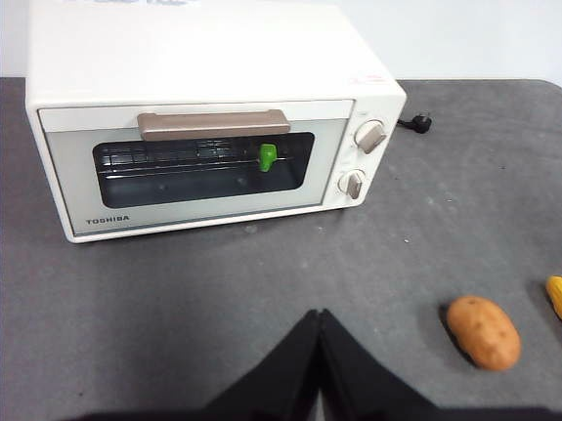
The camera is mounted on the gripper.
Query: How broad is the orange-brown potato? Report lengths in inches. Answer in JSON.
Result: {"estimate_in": 2.5}
